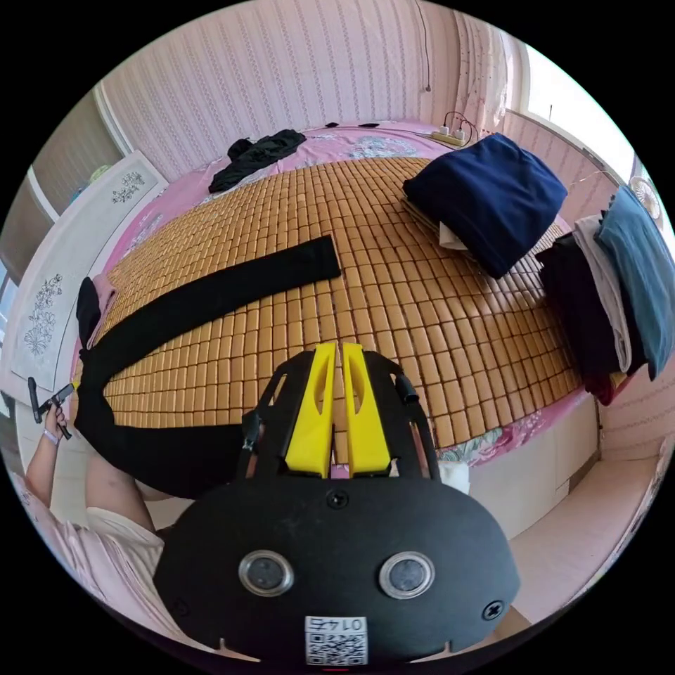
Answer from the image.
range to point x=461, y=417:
196 millimetres
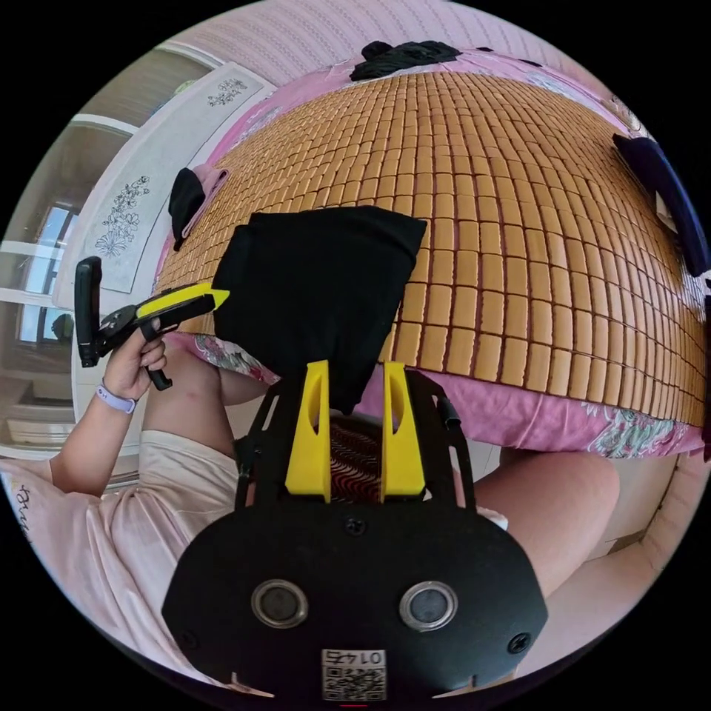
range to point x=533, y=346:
131 millimetres
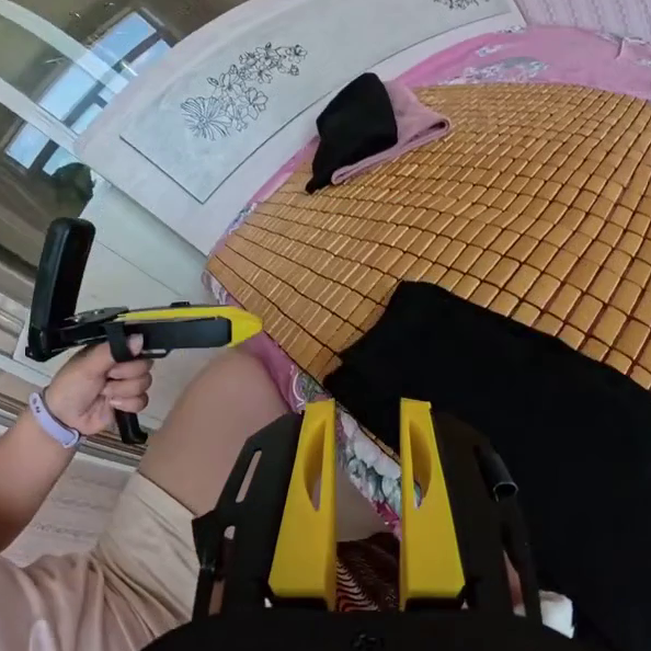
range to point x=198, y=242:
838 millimetres
